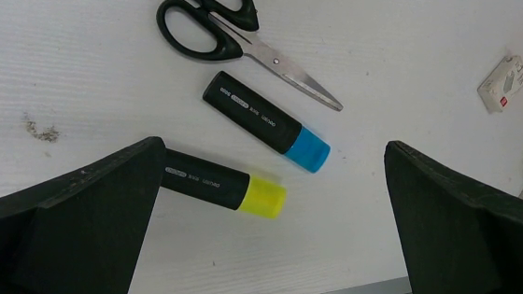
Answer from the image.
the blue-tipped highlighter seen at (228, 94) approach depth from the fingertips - 8 cm
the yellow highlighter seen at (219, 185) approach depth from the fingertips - 3 cm
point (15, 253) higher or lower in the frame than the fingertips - lower
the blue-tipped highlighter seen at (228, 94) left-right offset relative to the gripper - left by 3 cm
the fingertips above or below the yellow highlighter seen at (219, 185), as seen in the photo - above
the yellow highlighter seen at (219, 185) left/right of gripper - left
